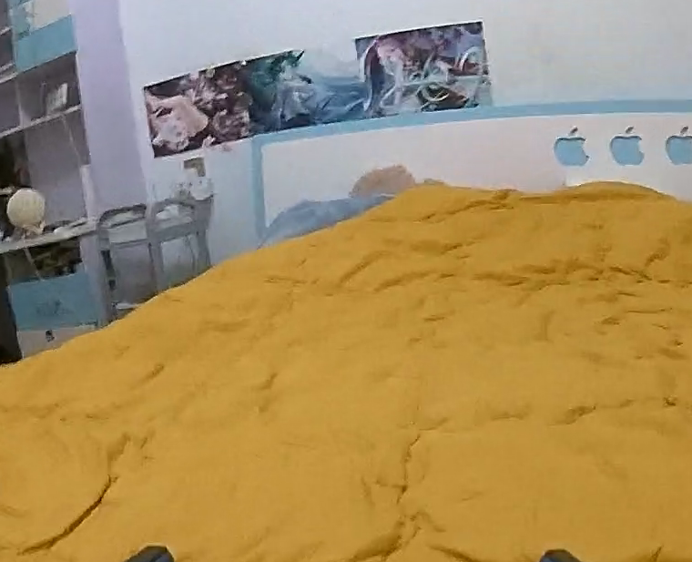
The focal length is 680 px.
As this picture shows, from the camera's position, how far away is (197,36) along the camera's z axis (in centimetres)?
230.9

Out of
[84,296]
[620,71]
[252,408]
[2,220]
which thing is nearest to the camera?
[252,408]

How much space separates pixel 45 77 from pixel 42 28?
202 millimetres

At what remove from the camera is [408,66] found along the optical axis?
2114 mm

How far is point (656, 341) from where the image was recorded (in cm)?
96.2

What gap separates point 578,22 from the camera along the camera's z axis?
6.214ft

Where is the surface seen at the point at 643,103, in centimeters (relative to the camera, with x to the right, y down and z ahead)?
(86.3, -55.2, 184.6)

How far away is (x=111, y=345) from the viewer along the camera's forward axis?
1148mm

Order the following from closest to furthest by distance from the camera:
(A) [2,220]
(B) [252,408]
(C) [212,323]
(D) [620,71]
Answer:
(B) [252,408]
(C) [212,323]
(D) [620,71]
(A) [2,220]

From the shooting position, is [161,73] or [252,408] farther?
[161,73]

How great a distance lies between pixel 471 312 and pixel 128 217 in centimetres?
132.7

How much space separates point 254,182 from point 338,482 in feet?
5.81

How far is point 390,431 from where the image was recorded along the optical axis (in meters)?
0.77

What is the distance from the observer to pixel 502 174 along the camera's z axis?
2026 millimetres

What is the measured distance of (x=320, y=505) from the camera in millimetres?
620

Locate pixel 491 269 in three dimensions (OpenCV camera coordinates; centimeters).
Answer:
(31.3, -3.0, 146.4)

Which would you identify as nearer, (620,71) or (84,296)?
(620,71)

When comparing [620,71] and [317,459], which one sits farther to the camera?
[620,71]

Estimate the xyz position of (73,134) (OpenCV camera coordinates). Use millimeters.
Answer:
(-968, -553, 2291)

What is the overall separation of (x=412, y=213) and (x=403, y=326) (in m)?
0.57

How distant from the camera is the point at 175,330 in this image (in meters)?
1.23

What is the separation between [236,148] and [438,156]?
71.8 centimetres

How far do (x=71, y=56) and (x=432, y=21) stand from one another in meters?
1.22
